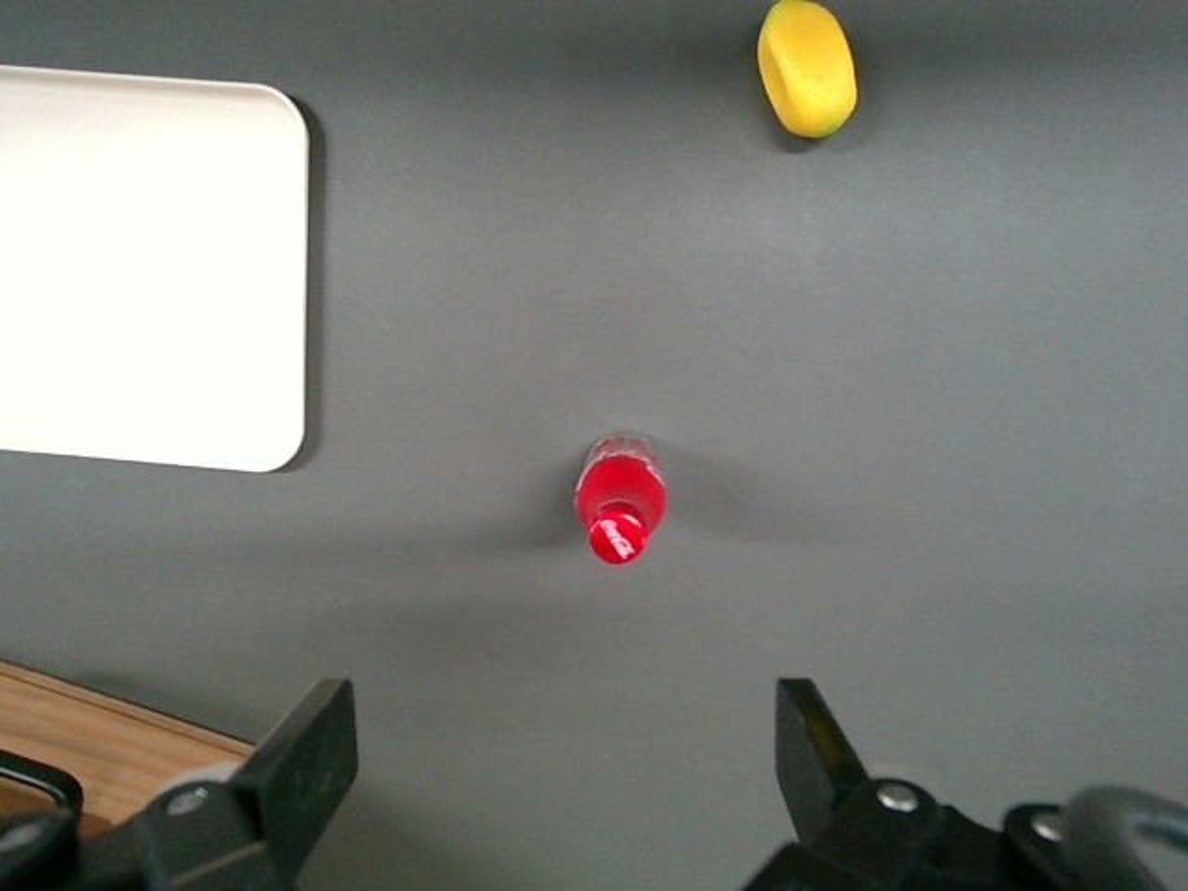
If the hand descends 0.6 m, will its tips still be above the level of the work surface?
No

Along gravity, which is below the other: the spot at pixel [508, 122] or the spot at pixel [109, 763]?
It's the spot at pixel [508, 122].

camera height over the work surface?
The camera is at 0.507 m.

